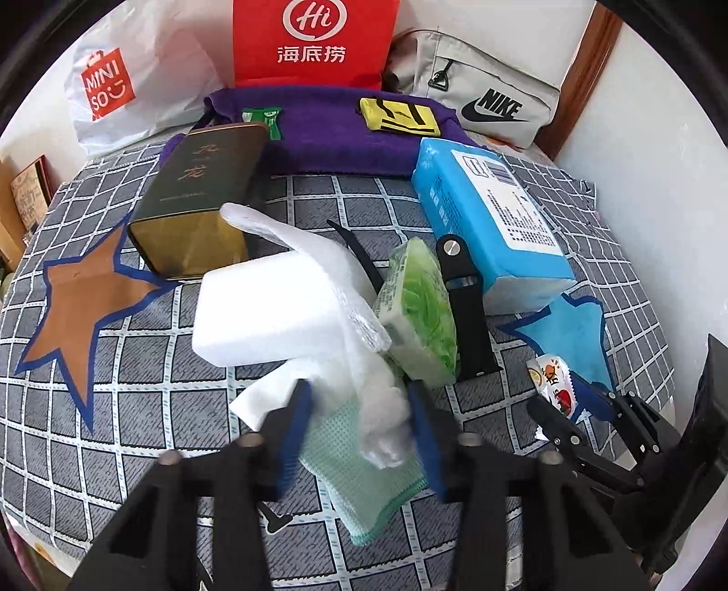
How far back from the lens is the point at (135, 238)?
129 millimetres
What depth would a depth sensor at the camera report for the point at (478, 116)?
353 millimetres
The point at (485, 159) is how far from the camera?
209 millimetres
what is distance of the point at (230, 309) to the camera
125 millimetres
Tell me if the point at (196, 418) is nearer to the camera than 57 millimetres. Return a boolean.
False
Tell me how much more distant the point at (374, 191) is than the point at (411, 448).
141 millimetres
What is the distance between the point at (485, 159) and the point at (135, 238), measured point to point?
284 millimetres
